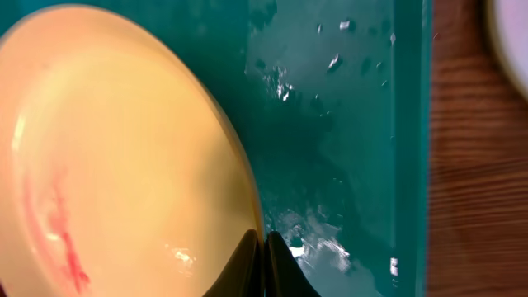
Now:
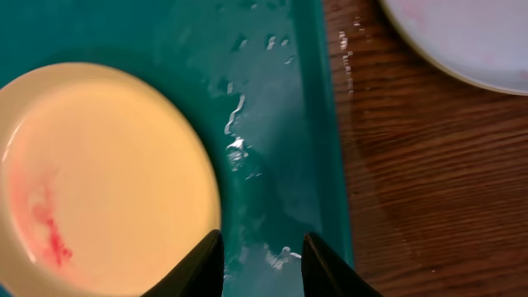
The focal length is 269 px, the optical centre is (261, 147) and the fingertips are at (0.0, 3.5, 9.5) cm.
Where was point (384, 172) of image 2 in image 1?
[463, 197]
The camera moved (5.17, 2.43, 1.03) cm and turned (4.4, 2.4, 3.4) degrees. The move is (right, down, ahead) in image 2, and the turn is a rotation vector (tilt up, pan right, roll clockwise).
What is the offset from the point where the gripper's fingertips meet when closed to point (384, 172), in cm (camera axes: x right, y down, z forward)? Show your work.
Match in image 1: (463, 197)
Lens distortion: small
With the camera's turn undone = (463, 197) rotated by (-4.4, -2.4, -3.4) degrees = (452, 205)
Parallax in x = 452 - 384 = 68 px
Pixels from centre = 452 - 261 = 191 px
Depth = (focal length * move right - pixels from centre * move ahead) / parallax = (269 * 5.17 - 191 * 1.03) / 68 = (1390.73 - 196.73) / 68 = 1194 / 68 = 17.6 cm
Right of the camera = (x - centre x) * depth / focal length = (384 - 261) * 17.6 / 269 = 8.0 cm
Down from the camera = (y - centre y) * depth / focal length = (172 - 147) * 17.6 / 269 = 1.6 cm
From the fingertips = (right, down, depth) - fingertips = (8.0, 1.6, 17.6) - (0.0, 3.5, 9.5) = (8.0, -1.9, 8.1) cm
Would closing now pinch that exact spot? no
